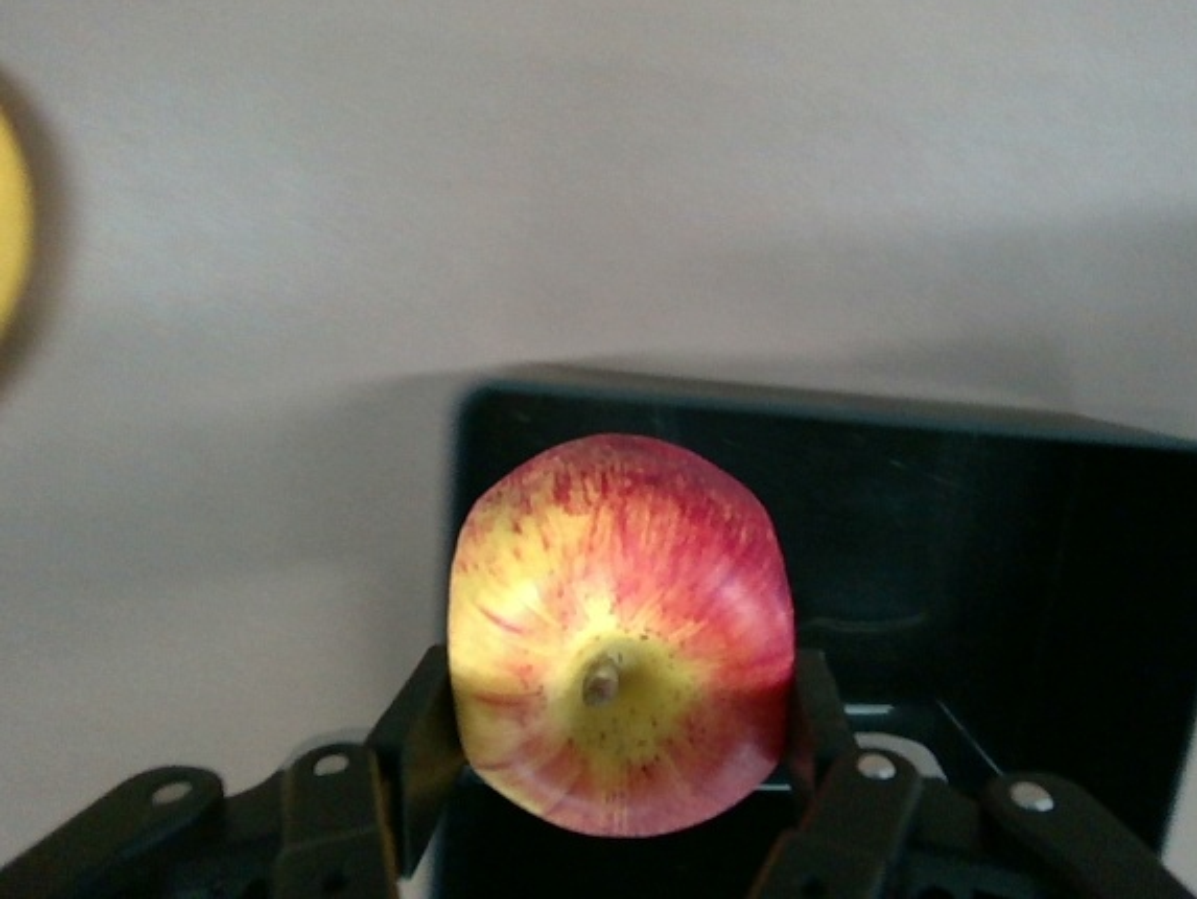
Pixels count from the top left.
What width must the gripper clear to close on the apple in centimetres? Return JSON. Answer: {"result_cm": 6.1}
Find the distance between the box and the camera. Answer in centimetres. Return JSON. Answer: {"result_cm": 42.4}
Roughly how far is the apple seen at x=619, y=634 from the box seen at x=1005, y=523 in the actual scene in centimetres? Return JSON. Answer: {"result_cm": 34.1}
